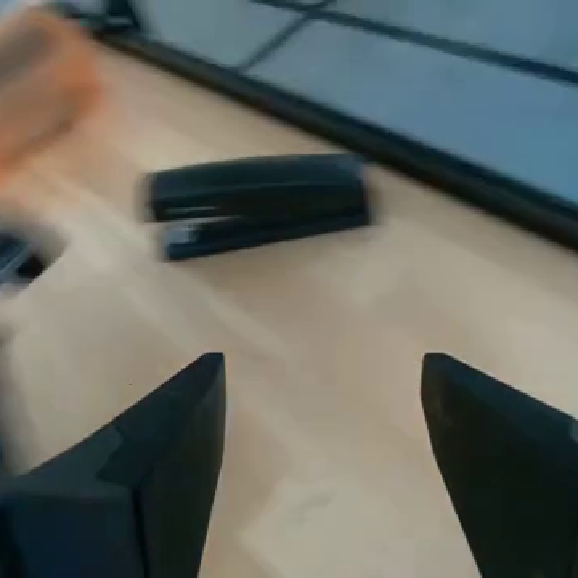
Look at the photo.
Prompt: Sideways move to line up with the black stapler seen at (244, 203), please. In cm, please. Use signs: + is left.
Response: +3.6

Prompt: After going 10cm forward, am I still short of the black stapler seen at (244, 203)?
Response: yep

